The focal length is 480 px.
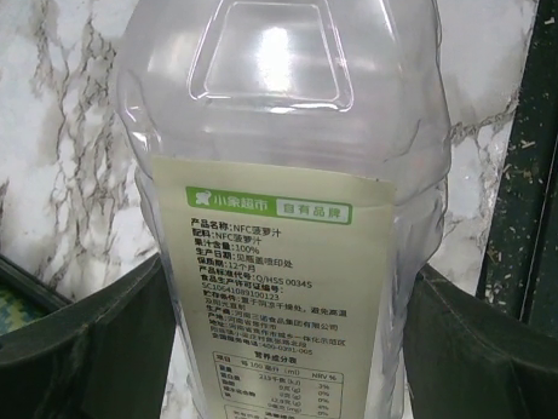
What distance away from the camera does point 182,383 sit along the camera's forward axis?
348 millimetres

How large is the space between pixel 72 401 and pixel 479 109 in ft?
1.090

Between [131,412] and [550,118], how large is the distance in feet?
1.162

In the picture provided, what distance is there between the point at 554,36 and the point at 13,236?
0.450 metres

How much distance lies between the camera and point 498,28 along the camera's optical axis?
13.53 inches

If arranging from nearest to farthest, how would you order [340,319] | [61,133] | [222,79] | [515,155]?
[222,79] → [340,319] → [515,155] → [61,133]

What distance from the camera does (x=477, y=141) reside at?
33.4 cm

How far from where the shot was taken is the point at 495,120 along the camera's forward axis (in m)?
0.333

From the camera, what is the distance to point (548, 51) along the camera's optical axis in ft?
1.117

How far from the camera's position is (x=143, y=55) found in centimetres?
10.2

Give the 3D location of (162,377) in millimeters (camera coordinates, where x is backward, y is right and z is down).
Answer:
(-126, -30, 44)

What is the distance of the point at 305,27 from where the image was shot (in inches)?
3.69

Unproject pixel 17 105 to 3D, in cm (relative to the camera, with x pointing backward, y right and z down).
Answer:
(-41.1, -22.0, -8.7)

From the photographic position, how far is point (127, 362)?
0.332 feet

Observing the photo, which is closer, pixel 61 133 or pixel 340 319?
pixel 340 319

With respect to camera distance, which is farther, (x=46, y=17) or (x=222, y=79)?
(x=46, y=17)

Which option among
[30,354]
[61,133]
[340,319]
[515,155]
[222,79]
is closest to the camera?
[30,354]

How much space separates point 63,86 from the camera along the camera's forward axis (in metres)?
0.406

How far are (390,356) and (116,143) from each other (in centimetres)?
31.9

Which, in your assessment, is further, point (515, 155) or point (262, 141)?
point (515, 155)

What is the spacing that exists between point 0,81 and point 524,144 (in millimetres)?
434

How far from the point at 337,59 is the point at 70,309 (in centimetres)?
7.4

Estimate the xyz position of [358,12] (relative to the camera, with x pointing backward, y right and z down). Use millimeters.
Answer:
(-94, 16, -40)
